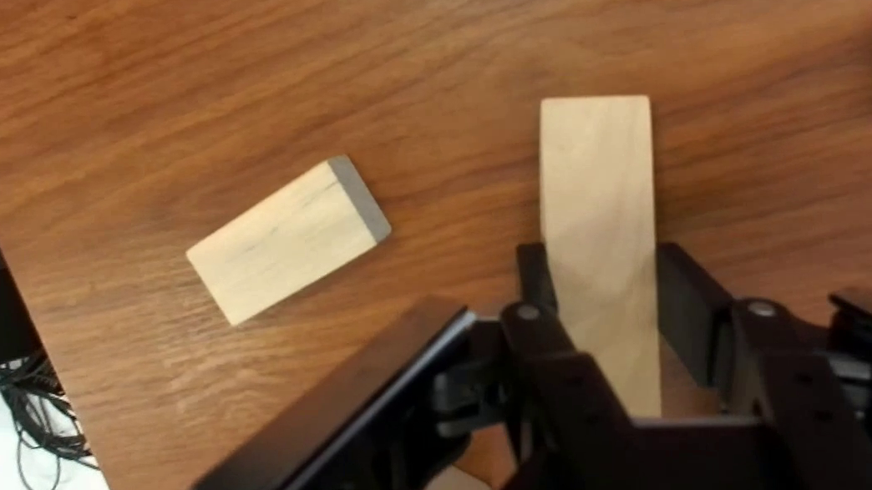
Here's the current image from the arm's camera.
Operator: Edge to edge, how wide is the rectangular block at (317, 223)? No need to be exact.
Robot: 30 mm
Operator: Need the rectangular block at (317, 223)'s length. No need to be exact.
Robot: 63 mm
